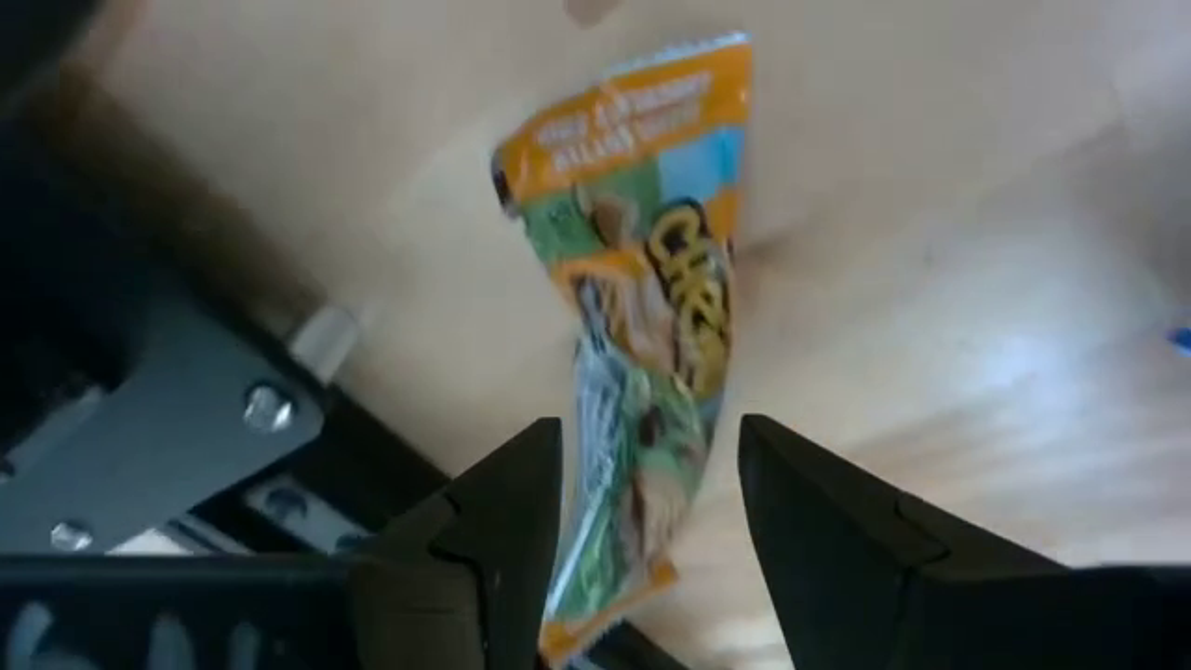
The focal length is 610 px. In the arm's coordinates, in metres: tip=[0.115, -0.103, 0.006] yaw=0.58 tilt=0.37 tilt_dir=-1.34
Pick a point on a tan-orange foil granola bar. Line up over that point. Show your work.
Tan-orange foil granola bar: pixel (642, 317)
Where the gripper would land: (661, 385)
Offset right in the picture ≈ -0.004 m
Offset up in the picture ≈ 0.016 m
Picture right, in the arm's axes = (cos(yaw), sin(yaw)) = (cos(0.58), sin(0.58)) = (0.836, 0.548)
Picture up, in the arm's axes = (-sin(yaw), cos(yaw)) = (-0.548, 0.836)
Move = offset right × picture right + offset up × picture up = -0.004 × (0.836, 0.548) + 0.016 × (-0.548, 0.836) = (-0.012, 0.011) m
Target = tip + move = (0.115, -0.103) + (-0.012, 0.011) = (0.103, -0.092) m
Distance to move = √((-0.012)² + 0.011²) = 0.016 m
Lined up to begin with (within 0.02 m)? 0.016 < 0.02, so yes
